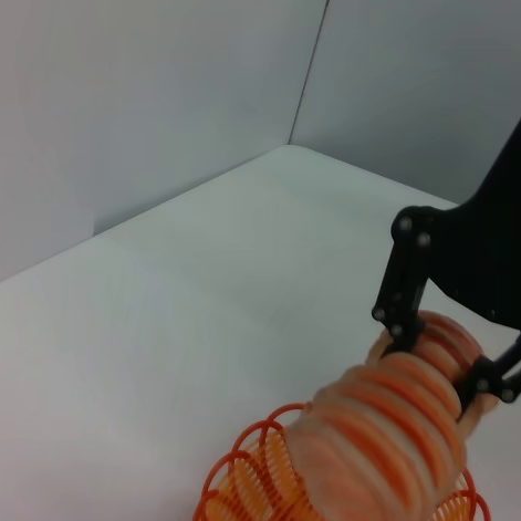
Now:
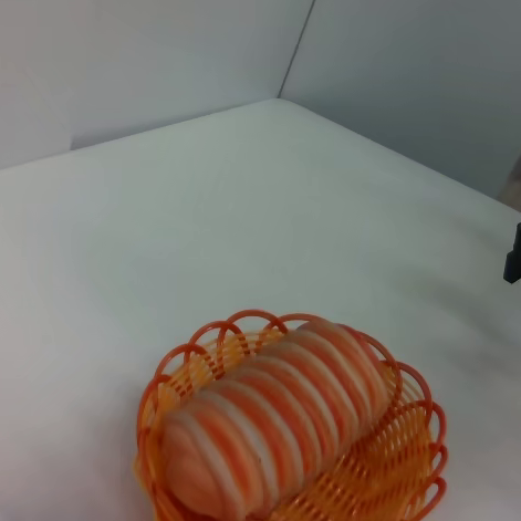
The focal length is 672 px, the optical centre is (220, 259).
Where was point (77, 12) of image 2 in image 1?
[87, 112]
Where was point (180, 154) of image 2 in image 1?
[199, 222]
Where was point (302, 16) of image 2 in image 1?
[303, 64]
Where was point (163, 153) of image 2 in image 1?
[181, 223]
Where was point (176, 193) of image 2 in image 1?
[198, 266]
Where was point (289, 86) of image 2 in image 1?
[298, 130]
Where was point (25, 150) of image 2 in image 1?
[50, 245]
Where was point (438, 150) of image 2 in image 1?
[454, 179]
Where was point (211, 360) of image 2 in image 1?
[255, 462]
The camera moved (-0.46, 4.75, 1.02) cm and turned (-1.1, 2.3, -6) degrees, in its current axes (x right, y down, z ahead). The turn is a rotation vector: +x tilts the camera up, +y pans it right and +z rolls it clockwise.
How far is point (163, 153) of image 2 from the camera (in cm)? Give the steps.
In image 1: (181, 223)
Lens distortion: small
With the camera's turn undone = (181, 223) rotated by (1.1, -2.3, 6) degrees = (159, 205)
Parallax in y = 205 - 153 = 52 px
Pixels from centre = 205 - 259 = -54 px
Depth = (focal length · move down - pixels from centre · move ahead) / parallax = (672 · 4.75 - (-54) · 1.02) / 52 = (3192 - (-55.08)) / 52 = 3247.08 / 52 = 62.4 cm
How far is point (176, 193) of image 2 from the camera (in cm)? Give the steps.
In image 1: (198, 266)
Lens distortion: small
With the camera's turn undone = (198, 266) rotated by (1.1, -2.3, 6) degrees = (171, 249)
Parallax in y = 249 - 193 = 56 px
Pixels from centre = 249 - 259 = -10 px
Depth = (focal length · move down - pixels from centre · move ahead) / parallax = (672 · 4.75 - (-10) · 1.02) / 56 = (3192 - (-10.2)) / 56 = 3202.2 / 56 = 57.2 cm
